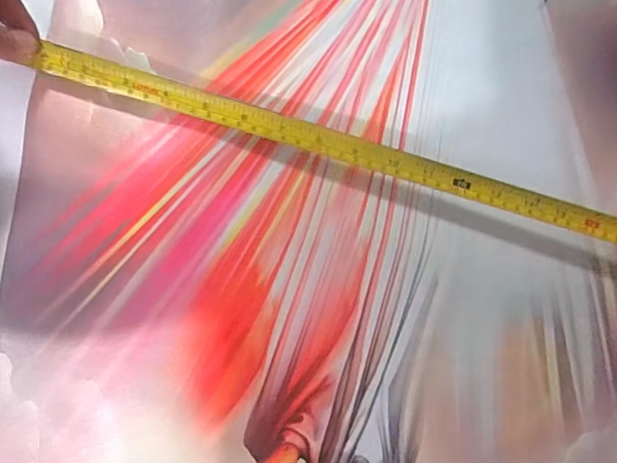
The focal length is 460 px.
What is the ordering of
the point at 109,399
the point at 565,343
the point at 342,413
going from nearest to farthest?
the point at 109,399, the point at 342,413, the point at 565,343

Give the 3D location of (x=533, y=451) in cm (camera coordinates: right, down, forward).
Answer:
(17.5, 17.2, 36.5)

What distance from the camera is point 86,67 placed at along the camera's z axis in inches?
11.09

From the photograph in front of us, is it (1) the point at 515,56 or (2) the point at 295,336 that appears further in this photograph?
(1) the point at 515,56

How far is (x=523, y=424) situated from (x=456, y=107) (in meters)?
0.25

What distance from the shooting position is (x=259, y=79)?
0.32m

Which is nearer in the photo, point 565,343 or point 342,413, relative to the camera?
point 342,413

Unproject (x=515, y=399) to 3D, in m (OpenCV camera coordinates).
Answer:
(0.159, 0.130, 0.362)

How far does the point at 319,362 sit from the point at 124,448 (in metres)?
0.14

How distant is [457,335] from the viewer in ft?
1.15

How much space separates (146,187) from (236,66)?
0.334 feet

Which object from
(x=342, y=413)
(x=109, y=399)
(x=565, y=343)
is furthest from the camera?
(x=565, y=343)

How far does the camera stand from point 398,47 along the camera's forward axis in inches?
13.51

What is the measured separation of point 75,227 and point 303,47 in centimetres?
19.5

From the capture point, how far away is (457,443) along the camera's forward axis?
351 mm

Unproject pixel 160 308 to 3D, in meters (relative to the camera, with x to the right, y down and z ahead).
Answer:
(-0.099, 0.052, 0.301)

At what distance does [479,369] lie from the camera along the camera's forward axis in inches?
14.02

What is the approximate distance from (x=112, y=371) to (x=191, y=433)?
0.229 feet

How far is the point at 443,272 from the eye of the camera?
1.129 feet

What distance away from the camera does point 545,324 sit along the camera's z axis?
0.36m

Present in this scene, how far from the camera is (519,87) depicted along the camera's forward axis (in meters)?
0.36

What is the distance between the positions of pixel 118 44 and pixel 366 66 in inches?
6.65

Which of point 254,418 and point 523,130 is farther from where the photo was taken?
point 523,130
